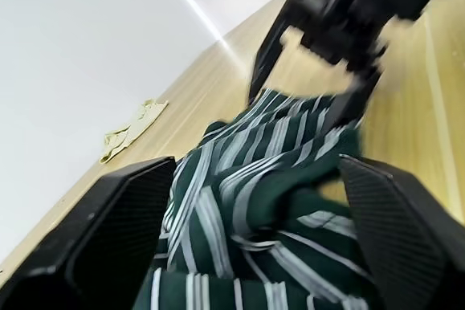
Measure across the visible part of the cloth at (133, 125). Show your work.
True size ≈ 20.0 cm
Edge pixels: (103, 151), (160, 104)
Size in the image = √((160 − 103)² + (151 − 104)²) = 74 px
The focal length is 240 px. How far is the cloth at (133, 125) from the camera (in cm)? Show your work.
Distance from the camera = focal length × true size ÷ size in the image = 240 × 20.0 ÷ 74 = 64.9 cm
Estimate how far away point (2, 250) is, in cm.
52.0
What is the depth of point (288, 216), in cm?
16.4
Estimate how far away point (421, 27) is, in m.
0.25
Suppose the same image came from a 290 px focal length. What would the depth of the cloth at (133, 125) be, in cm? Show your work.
Distance from the camera = focal length × true size ÷ size in the image = 290 × 20.0 ÷ 74 = 78.4 cm
